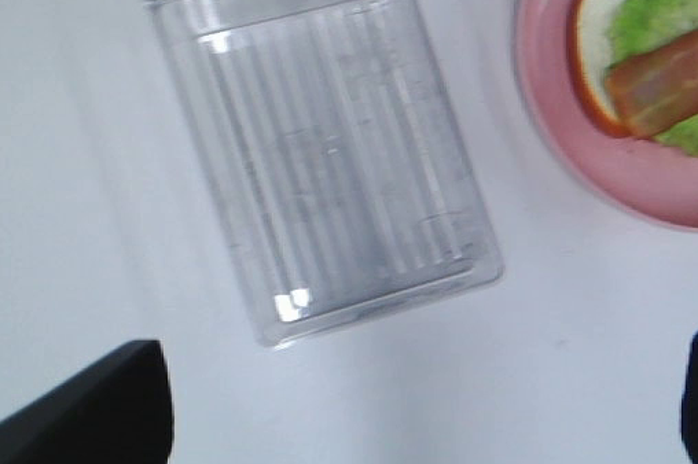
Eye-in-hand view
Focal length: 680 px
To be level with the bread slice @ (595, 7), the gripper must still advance 30.3 cm.
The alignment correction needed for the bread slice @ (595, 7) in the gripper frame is 10.2 cm right and 4.0 cm up.
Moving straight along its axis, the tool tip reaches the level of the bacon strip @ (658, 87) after 27.6 cm.
